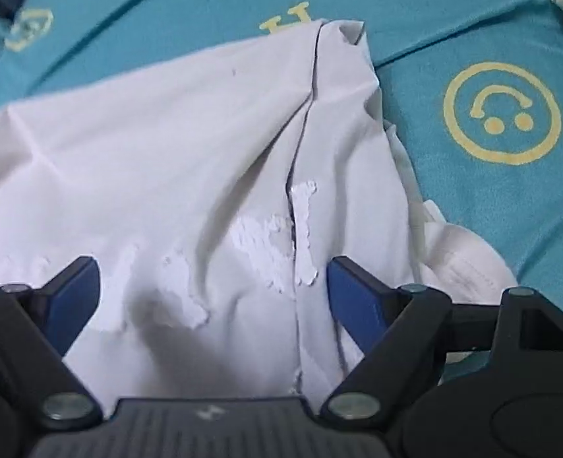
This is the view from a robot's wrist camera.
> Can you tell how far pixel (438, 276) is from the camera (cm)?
~18.7 centimeters
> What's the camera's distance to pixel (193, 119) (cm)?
~24.4 centimeters
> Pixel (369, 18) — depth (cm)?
~31.9 centimeters
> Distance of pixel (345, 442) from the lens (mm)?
~57 millimeters
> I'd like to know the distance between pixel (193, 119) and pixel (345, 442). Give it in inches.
~8.3 inches
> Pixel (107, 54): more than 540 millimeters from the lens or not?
no
